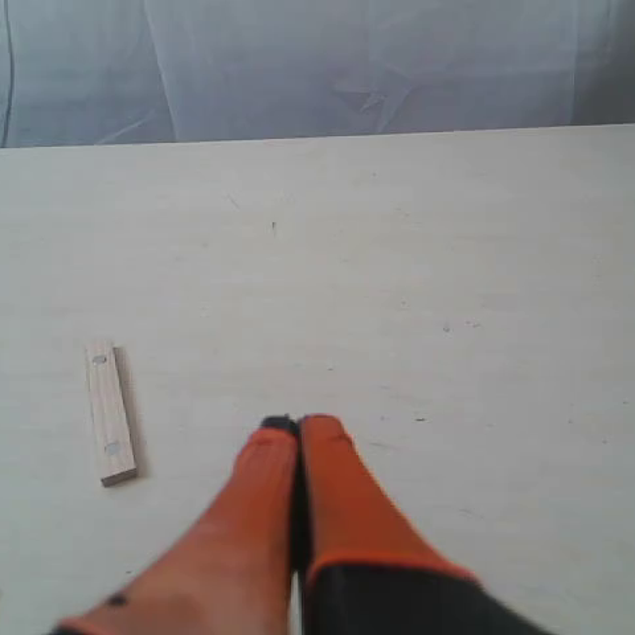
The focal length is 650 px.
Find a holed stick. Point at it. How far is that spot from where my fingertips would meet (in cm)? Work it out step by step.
Where the fingertips would meet: at (301, 463), depth ≈ 12.0 cm
Holed stick: at (109, 412), depth ≈ 38.2 cm
Ahead = object depth − fingertip depth = 38.2 − 12.0 = 26.2 cm
Right of the fingertips ≈ -11.3 cm
Down from the fingertips ≈ 3.9 cm
Straight-line distance = √(ahead² + right² + down²) = √(26.2² + (-11.3)² + 3.9²) = 28.8 cm
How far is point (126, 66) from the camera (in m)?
0.76
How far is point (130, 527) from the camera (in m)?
0.32
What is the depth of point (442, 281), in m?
0.46
